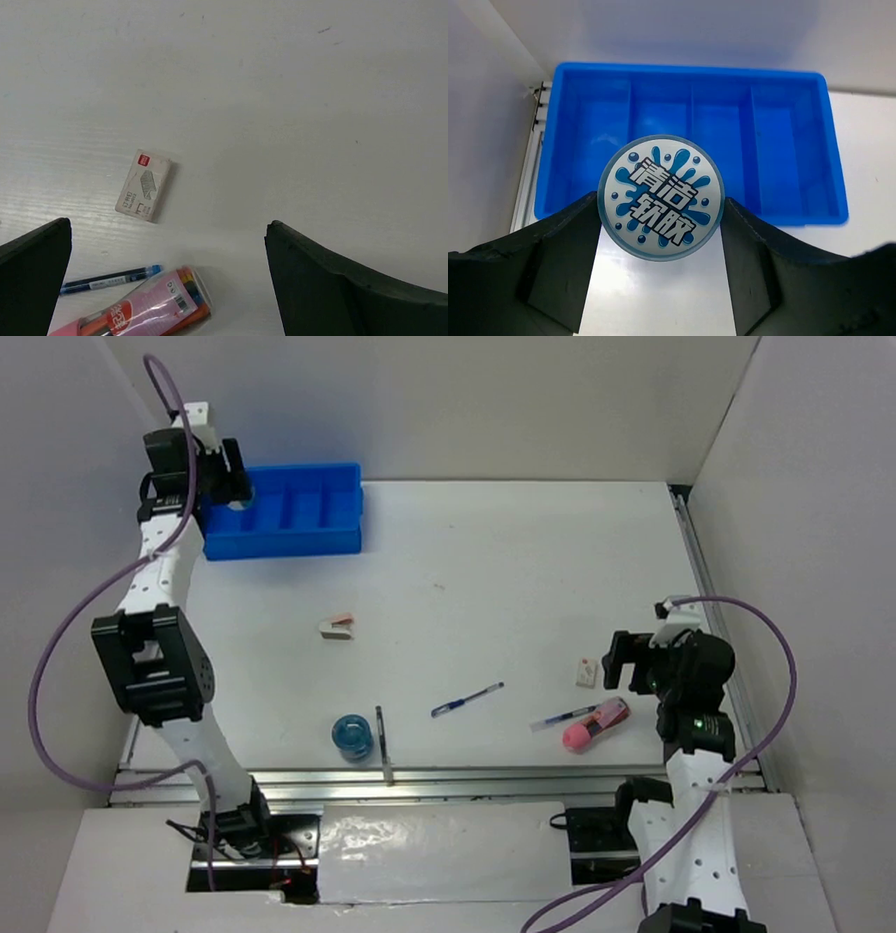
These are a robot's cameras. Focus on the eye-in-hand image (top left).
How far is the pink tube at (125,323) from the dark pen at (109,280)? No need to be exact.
47 mm
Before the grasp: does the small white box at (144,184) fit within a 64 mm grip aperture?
Yes
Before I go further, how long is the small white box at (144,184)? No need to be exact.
54 mm
